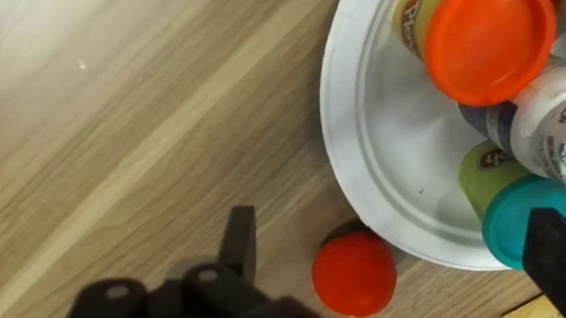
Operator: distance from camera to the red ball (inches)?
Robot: 9.8 in
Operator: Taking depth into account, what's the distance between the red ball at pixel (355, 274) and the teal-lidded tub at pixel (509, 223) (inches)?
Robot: 3.0 in
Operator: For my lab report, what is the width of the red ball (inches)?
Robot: 1.8 in
